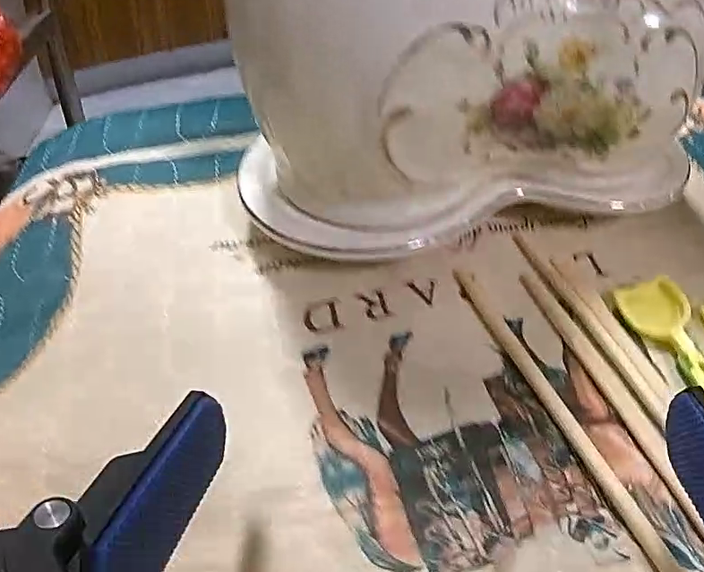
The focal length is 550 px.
Q: Would you say the surface at <323, 217> sits under 13 centimetres away from the camera?
A: nope
Q: Who's farther from the camera here, the surface at <204, 321> or the surface at <36, 102>?
A: surface at <36, 102>
Q: Tell me how far into the scene the surface at <400, 268> sits, measured from the camera. Use cm.
A: 19.5
Q: how far is the surface at <400, 268> from the surface at <204, 321> in real life
Use cm.
A: 7.1
Q: Camera-to-surface at <490, 76> range (cm)?
A: 14.3
Q: For this photo, is the surface at <329, 198> or the surface at <650, 379> closer to the camera?
A: surface at <650, 379>
